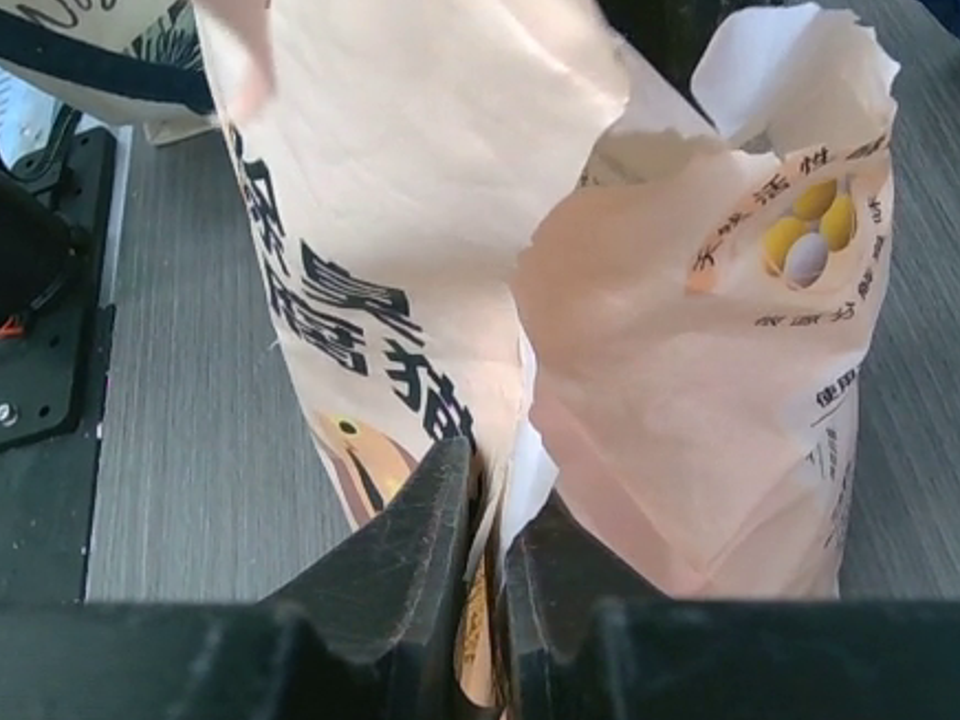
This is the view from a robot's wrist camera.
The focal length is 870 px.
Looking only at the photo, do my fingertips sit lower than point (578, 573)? no
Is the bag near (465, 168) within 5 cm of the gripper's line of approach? no
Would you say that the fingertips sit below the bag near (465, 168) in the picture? yes
